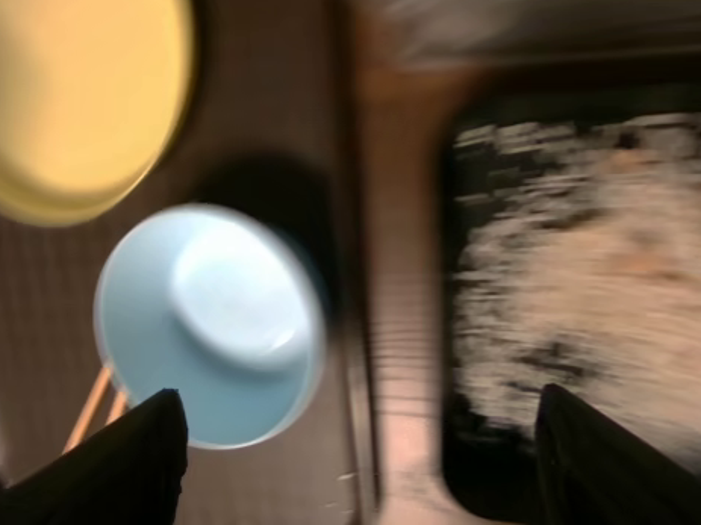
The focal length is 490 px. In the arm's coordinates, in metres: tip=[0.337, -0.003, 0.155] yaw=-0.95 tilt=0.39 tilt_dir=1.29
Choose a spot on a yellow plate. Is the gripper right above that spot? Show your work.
Yellow plate: pixel (55, 58)
Where the gripper would land: (431, 280)
Offset right in the picture ~ -0.222 m
Offset up in the picture ~ 0.122 m
Picture right, in the arm's axes = (cos(yaw), sin(yaw)) = (cos(-0.95), sin(-0.95)) = (0.582, -0.813)
Picture up, in the arm's axes = (-sin(yaw), cos(yaw)) = (0.813, 0.582)
Move = offset right * picture right + offset up * picture up = -0.222 * (0.582, -0.813) + 0.122 * (0.813, 0.582) = (-0.030, 0.251) m
Target = tip + move = (0.337, -0.003) + (-0.030, 0.251) = (0.307, 0.248) m
Length of the move = sqrt((-0.030)**2 + 0.251**2) = 0.253 m
Lined up (within 0.02 m)? 0.253 >= 0.02, so no
